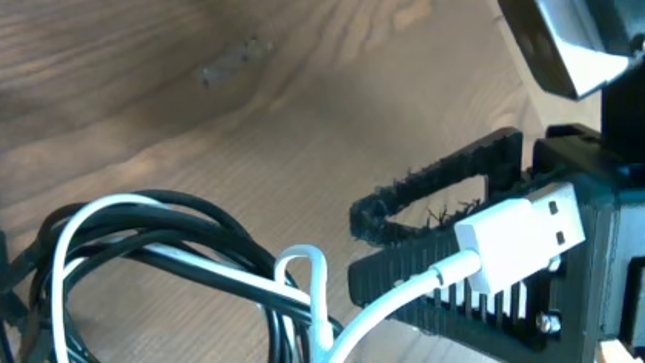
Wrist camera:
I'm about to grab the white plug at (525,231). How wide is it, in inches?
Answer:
0.9 in
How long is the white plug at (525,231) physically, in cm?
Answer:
3.1 cm
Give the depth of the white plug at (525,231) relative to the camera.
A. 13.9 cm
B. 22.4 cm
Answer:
A.
